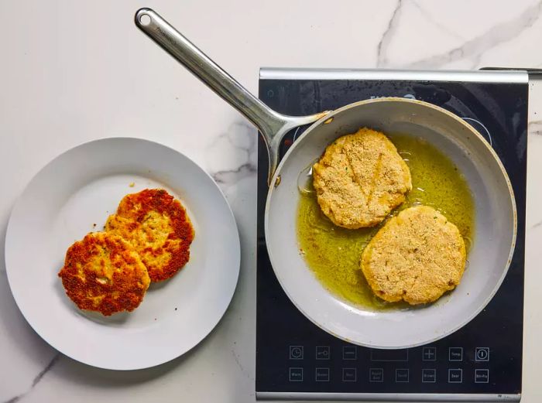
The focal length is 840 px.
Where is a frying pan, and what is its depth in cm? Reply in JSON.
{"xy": [312, 148], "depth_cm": 88.9}
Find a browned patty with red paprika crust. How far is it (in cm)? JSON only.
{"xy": [155, 230], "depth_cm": 95.3}
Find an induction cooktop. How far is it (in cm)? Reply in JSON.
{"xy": [418, 366], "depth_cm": 91.7}
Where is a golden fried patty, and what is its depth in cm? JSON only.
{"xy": [414, 257], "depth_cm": 88.5}
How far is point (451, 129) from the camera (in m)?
0.887
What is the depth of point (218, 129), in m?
0.974
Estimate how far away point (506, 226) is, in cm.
86.8
